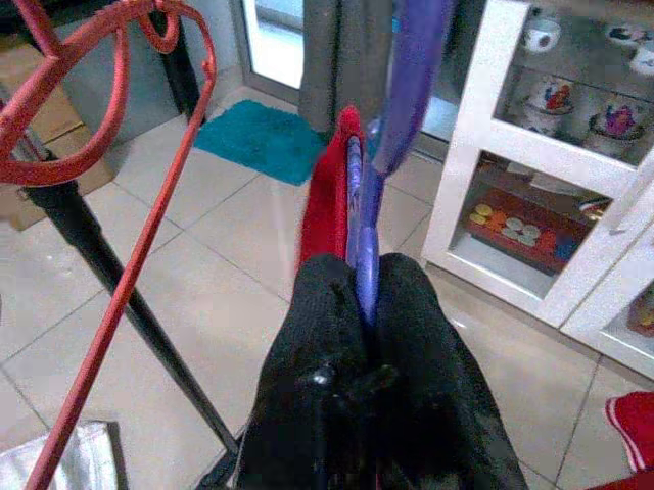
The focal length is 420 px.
**Question:** Give me the depth of the point at column 64, row 170.
**Answer:** 0.148 metres

**Question:** From the camera, how far is the point at column 570, row 446?
**Answer:** 0.810 metres

**Question:** What's the z-distance of the point at column 578, row 247 from the camera?
**Answer:** 0.762 metres

